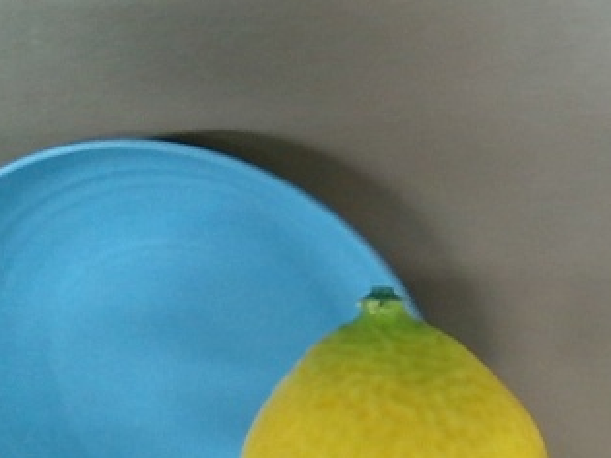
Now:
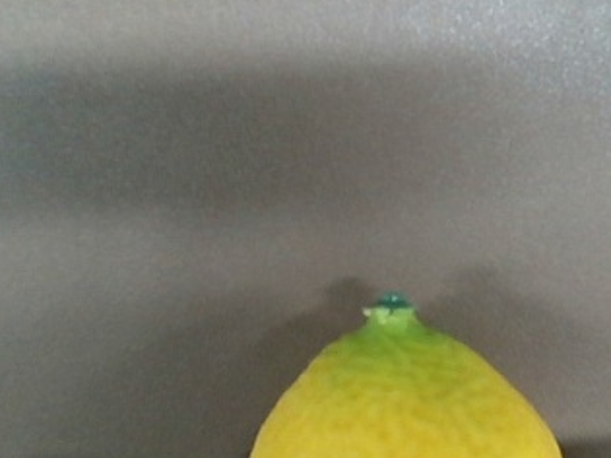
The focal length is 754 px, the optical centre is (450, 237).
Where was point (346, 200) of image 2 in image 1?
out of view
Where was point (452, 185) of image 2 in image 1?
out of view
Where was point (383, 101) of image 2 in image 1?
out of view
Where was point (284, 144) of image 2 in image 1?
out of view
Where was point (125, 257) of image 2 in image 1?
out of view
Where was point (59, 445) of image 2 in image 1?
out of view
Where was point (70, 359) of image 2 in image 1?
out of view
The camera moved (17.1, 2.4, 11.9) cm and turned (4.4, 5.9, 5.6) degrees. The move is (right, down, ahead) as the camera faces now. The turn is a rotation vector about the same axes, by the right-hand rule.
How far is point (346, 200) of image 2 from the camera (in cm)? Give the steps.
Same point in image 1: out of view, so can't triangulate
Estimated depth ≈ 14.9 cm
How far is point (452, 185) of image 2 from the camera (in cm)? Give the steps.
Same point in image 1: out of view, so can't triangulate
Estimated depth ≈ 15.0 cm
